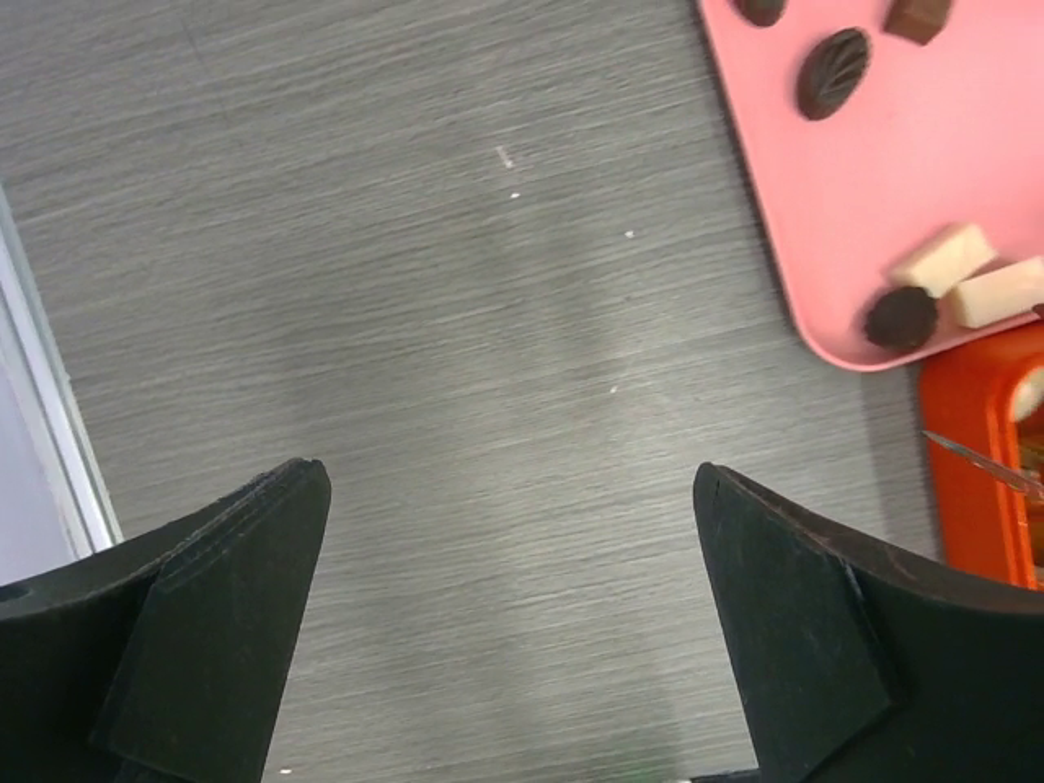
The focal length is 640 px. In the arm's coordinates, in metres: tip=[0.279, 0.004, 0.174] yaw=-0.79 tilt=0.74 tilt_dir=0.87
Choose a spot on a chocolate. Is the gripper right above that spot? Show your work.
Chocolate: pixel (836, 66)
Where the gripper would land: (539, 387)
Error right in the image ≈ 0.122 m
Error up in the image ≈ 0.138 m
Image right, in the arm's axes = (cos(yaw), sin(yaw)) = (cos(-0.79), sin(-0.79)) = (0.704, -0.710)
Image up, in the arm's axes = (-sin(yaw), cos(yaw)) = (0.710, 0.704)
Move = error right × image right + error up × image up = 0.122 × (0.704, -0.710) + 0.138 × (0.710, 0.704) = (0.184, 0.011) m
New position = tip + move = (0.279, 0.004) + (0.184, 0.011) = (0.463, 0.015) m
Length of the move = √(0.184² + 0.011²) = 0.184 m
Lined up (within 0.02 m)? 0.184 ≥ 0.02, so no
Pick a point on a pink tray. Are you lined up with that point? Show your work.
Pink tray: pixel (933, 145)
Where the gripper would land: (539, 387)
Error right in the image ≈ 0.171 m
Error up in the image ≈ 0.109 m
Image right, in the arm's axes = (cos(yaw), sin(yaw)) = (cos(-0.79), sin(-0.79)) = (0.704, -0.710)
Image up, in the arm's axes = (-sin(yaw), cos(yaw)) = (0.710, 0.704)
Move = error right × image right + error up × image up = 0.171 × (0.704, -0.710) + 0.109 × (0.710, 0.704) = (0.198, -0.045) m
New position = tip + move = (0.279, 0.004) + (0.198, -0.045) = (0.477, -0.041) m
Length of the move = √(0.198² + (-0.045)²) = 0.203 m
Lined up (within 0.02 m)? 0.203 ≥ 0.02, so no
